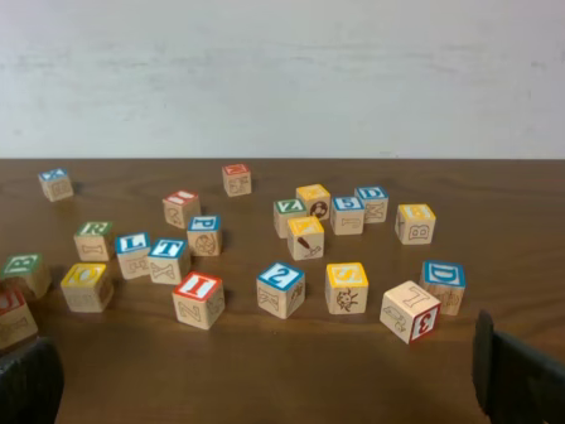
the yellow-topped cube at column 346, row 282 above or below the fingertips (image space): above
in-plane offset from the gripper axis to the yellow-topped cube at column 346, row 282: 62 mm right; 102 mm down
